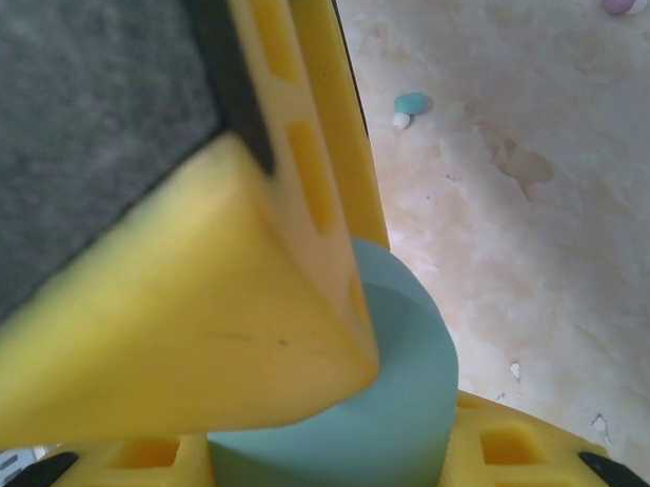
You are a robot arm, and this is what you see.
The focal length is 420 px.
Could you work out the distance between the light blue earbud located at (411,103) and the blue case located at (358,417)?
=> 25.8 centimetres
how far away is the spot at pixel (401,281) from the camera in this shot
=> 6.1 centimetres
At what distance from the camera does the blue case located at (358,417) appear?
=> 5.9 centimetres
